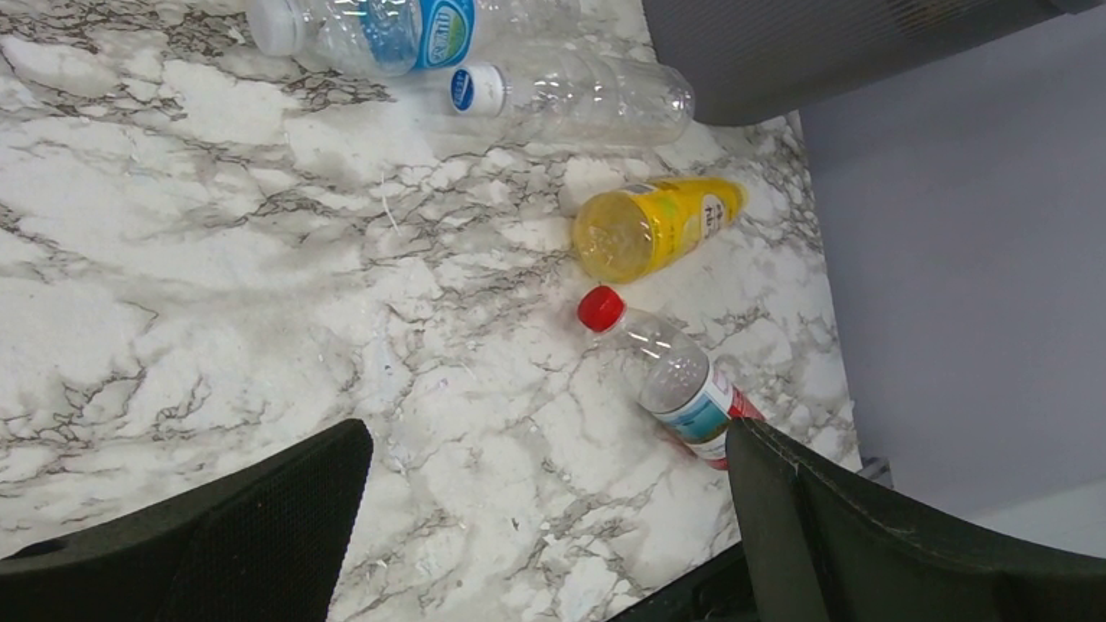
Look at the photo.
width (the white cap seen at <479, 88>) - 3.5 centimetres
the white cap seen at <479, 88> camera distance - 38.7 centimetres
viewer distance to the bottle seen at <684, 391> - 47.0 centimetres
